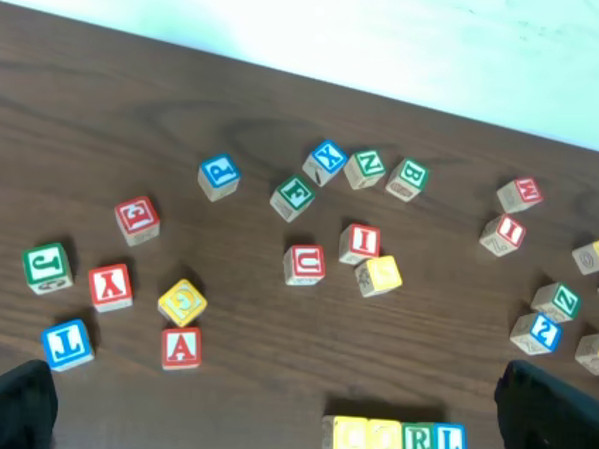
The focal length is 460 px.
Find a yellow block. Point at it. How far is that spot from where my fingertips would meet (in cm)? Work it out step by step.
Where the fingertips would meet: pixel (268, 387), depth ~ 9.5 cm
Yellow block: pixel (182, 302), depth ~ 38.3 cm
Ahead = object depth - fingertip depth = 38.3 - 9.5 = 28.8 cm
Right of the fingertips ~ -7.4 cm
Down from the fingertips ~ 3.2 cm
Straight-line distance = sqrt(ahead**2 + right**2 + down**2) = sqrt(28.8**2 + (-7.4)**2 + 3.2**2) = 29.9 cm
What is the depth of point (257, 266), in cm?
44.2
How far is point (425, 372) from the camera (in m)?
0.442
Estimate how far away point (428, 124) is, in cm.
56.1
